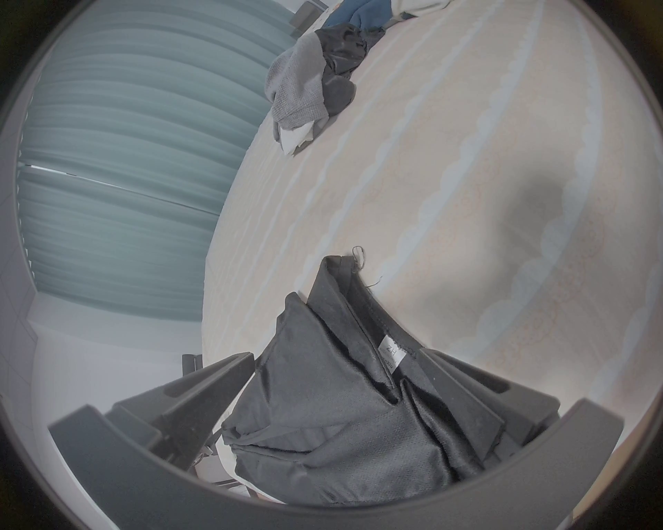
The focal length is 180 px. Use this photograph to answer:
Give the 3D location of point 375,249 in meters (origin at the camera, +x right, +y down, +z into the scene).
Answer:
(0.036, -0.013, 0.143)

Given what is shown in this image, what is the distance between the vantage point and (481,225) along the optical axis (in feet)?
0.286

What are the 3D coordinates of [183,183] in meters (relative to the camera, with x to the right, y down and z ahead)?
(-1.168, -0.650, 1.092)

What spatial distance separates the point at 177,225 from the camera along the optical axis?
1.283 metres

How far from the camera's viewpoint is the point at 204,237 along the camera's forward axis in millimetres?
1486

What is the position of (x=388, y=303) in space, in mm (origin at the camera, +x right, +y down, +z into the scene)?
(43, 28, 126)

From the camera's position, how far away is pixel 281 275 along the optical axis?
0.799ft

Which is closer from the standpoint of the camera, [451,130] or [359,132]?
[451,130]

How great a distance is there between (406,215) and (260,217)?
0.326m

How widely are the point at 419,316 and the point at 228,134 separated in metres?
1.571

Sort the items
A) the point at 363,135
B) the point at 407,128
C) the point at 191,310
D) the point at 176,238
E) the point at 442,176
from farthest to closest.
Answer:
1. the point at 191,310
2. the point at 176,238
3. the point at 363,135
4. the point at 407,128
5. the point at 442,176

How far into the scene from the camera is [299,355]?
178 mm

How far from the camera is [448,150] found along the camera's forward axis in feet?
0.346

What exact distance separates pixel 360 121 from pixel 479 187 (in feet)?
0.557

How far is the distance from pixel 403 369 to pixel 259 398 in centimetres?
24.9

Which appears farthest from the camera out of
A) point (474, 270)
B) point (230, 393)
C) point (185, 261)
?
point (185, 261)

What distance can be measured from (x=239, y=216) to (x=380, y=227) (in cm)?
56.7

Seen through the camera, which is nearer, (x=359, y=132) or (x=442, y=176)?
(x=442, y=176)

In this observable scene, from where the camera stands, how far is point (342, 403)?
5.10 inches

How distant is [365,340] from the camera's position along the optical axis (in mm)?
122

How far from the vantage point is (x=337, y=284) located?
5.64 inches

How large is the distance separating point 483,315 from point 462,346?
22mm

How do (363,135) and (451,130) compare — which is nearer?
(451,130)
